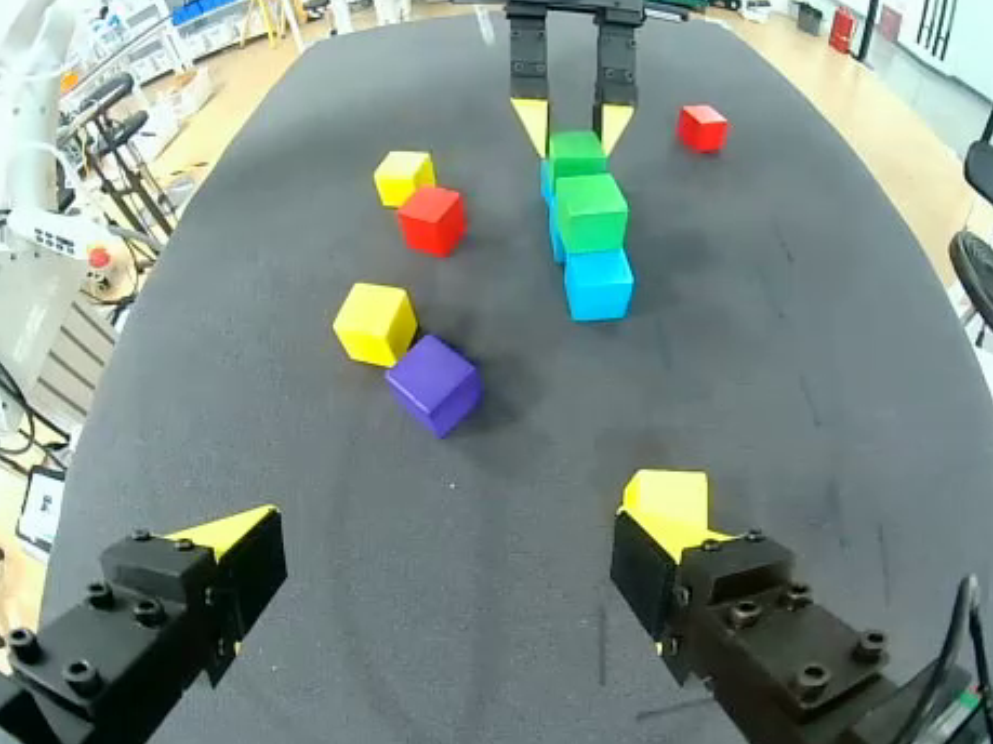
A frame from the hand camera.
Question: how wide is the red cube at (433, 217), more than 80 mm?
Answer: no

Question: Give me the depth of the green cube at (591, 208).
Answer: approximately 204 mm

Question: Could you estimate how far the purple cube at (433, 379) is from the camera?
Answer: approximately 198 mm

Question: How far is the yellow cube at (375, 325) to the green cube at (591, 208)?
Answer: approximately 118 mm

